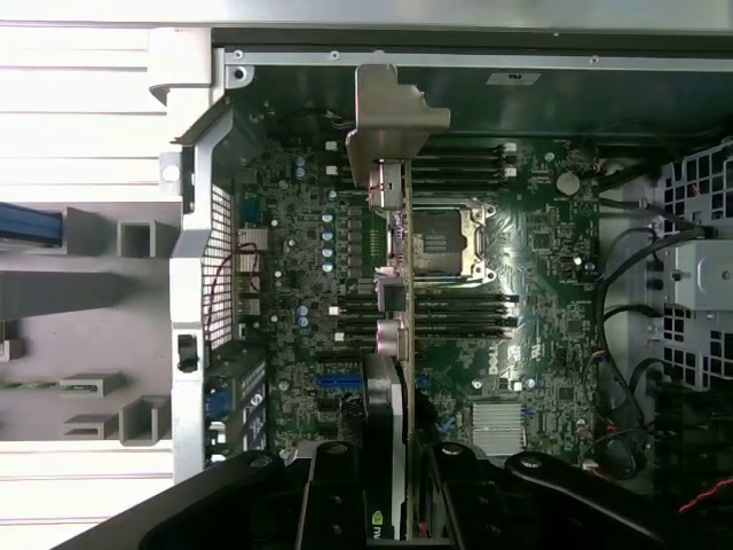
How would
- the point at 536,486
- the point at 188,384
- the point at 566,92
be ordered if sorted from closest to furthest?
the point at 536,486 < the point at 188,384 < the point at 566,92

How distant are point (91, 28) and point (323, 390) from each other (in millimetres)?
377

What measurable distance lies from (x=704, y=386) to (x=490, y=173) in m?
0.240

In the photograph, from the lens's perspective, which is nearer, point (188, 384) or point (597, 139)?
point (188, 384)

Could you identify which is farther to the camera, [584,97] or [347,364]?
[347,364]

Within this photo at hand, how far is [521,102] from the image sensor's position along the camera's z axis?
12.29 inches

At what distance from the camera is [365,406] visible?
5.40 inches

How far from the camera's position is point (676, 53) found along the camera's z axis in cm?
23.8

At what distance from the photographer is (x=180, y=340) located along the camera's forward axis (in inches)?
9.11

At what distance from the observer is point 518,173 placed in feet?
1.267

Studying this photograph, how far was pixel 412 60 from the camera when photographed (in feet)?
0.771

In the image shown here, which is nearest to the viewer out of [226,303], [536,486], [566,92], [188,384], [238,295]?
[536,486]

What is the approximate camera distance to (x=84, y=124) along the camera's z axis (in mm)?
394

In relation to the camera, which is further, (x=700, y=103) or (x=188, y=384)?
(x=700, y=103)

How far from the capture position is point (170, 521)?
7.7cm

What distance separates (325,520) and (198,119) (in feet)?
0.712

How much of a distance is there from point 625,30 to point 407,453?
247 mm

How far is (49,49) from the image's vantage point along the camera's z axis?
0.393 metres

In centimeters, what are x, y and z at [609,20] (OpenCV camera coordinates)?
(13.1, -13.9, 23.8)

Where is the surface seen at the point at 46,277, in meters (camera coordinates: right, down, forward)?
(-0.210, -0.002, 0.293)

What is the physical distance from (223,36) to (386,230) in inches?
7.69

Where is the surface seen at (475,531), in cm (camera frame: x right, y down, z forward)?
(1.8, 4.1, 7.4)

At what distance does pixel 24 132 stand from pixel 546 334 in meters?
0.490
